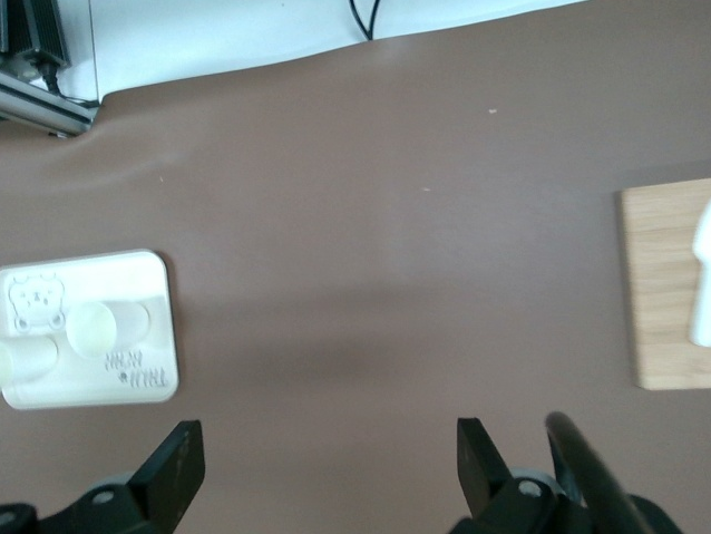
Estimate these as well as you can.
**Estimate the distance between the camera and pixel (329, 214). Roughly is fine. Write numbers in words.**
fifty-eight centimetres

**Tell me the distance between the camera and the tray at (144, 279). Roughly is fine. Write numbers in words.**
sixty-four centimetres

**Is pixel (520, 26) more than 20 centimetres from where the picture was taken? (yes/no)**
yes

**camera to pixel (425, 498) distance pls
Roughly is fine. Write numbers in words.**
fifty-six centimetres

